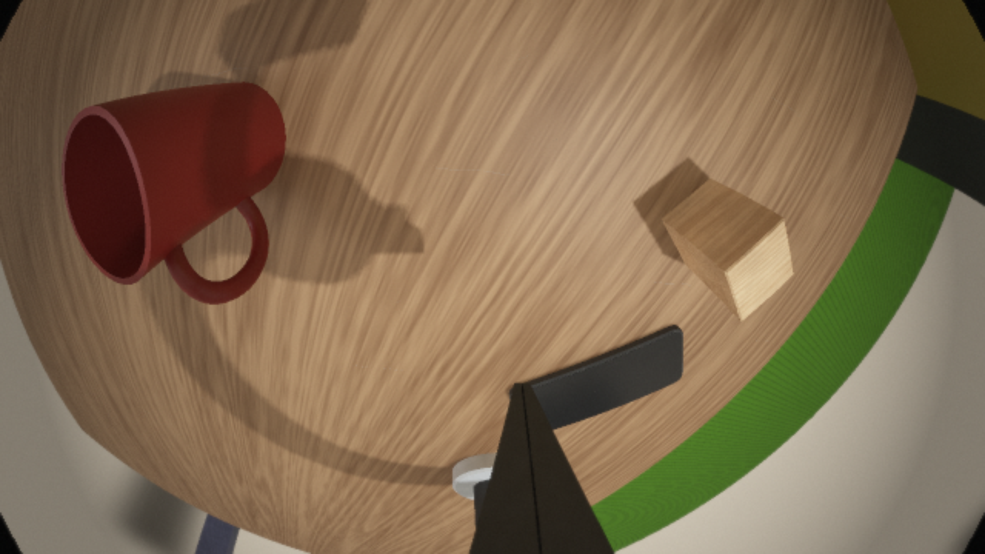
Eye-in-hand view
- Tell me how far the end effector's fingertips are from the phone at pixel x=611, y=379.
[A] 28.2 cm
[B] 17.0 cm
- [B]
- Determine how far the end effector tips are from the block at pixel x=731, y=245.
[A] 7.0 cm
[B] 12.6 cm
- [B]
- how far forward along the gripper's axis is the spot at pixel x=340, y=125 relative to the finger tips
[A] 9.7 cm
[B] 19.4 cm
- [A]
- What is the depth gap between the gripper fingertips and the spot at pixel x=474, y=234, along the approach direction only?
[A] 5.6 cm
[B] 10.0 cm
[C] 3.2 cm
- [B]
